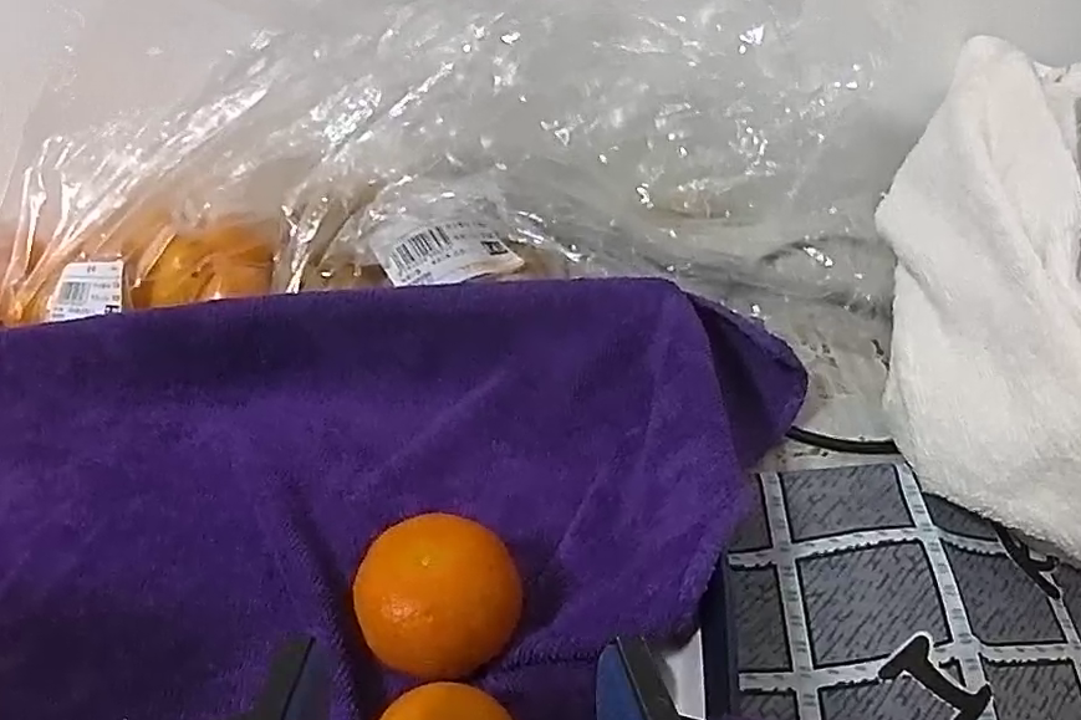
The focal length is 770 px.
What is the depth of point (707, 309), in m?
0.235
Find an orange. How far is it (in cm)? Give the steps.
Position in the image: (437, 593)
Edges: (359, 625), (515, 568)
Apparent size = sqrt((515 - 359)^2 + (625 - 568)^2) = 166 px
Real size ≈ 3.8 cm
Distance from the camera = focal length * real size / apparent size = 770 * 3.8 / 166 = 17.6 cm
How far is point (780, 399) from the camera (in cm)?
22.8
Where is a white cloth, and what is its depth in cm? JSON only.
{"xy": [1059, 392], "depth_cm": 14.9}
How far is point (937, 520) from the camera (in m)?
0.189
